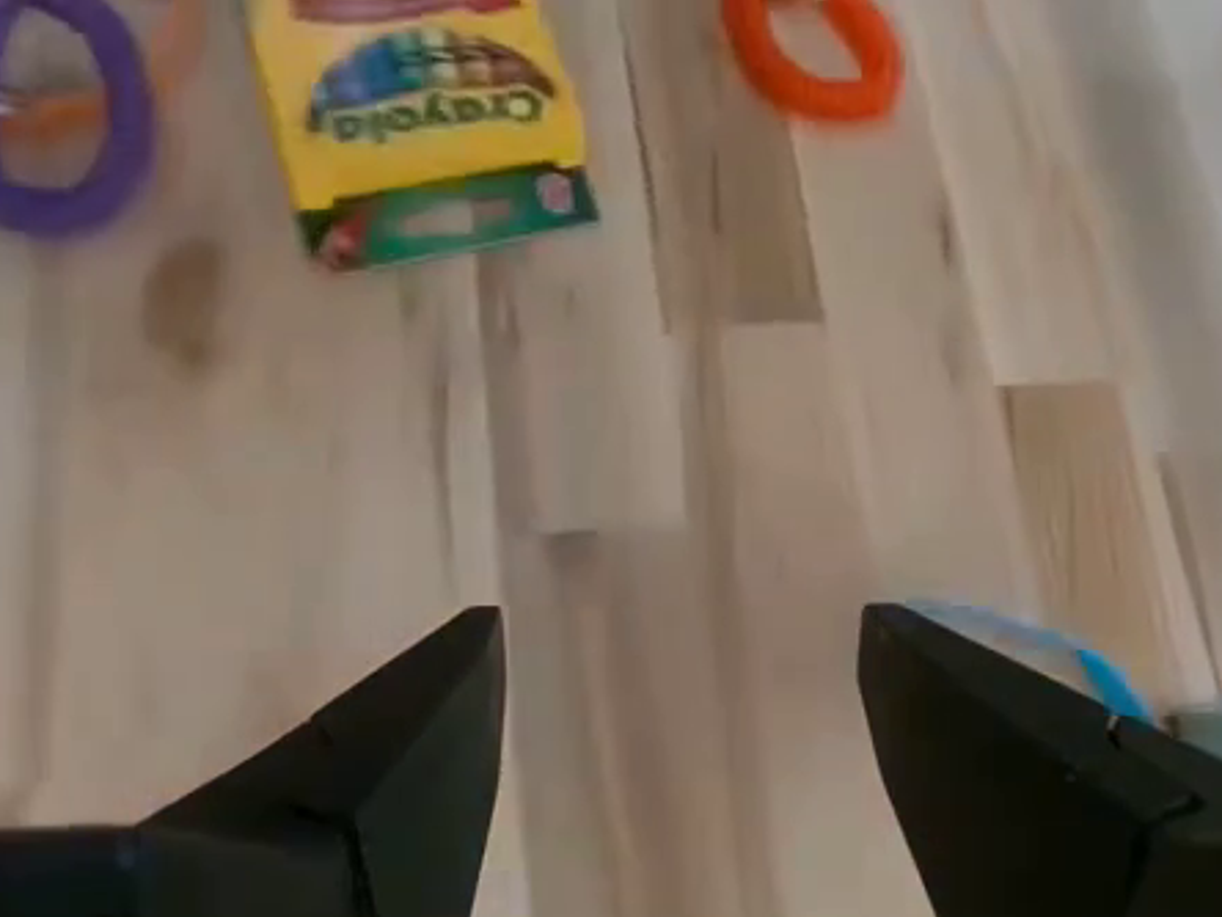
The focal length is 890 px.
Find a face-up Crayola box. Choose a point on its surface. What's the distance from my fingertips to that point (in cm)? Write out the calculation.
Where the fingertips would meet: pixel (704, 629), depth ≈ 10.9 cm
Face-up Crayola box: pixel (427, 128), depth ≈ 20.8 cm
Ahead = object depth - fingertip depth = 20.8 - 10.9 = 9.9 cm
Right of the fingertips ≈ -5.5 cm
Down from the fingertips ≈ -10.0 cm
Total distance = √(ahead² + right² + down²) = √(9.9² + (-5.5)² + (-10.0)²) = 15.1 cm
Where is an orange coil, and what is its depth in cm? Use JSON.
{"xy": [67, 114], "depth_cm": 20.0}
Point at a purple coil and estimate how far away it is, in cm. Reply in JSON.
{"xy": [37, 210], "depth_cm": 18.8}
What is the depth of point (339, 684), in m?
0.18
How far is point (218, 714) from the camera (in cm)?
17.5
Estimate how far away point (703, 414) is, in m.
0.21
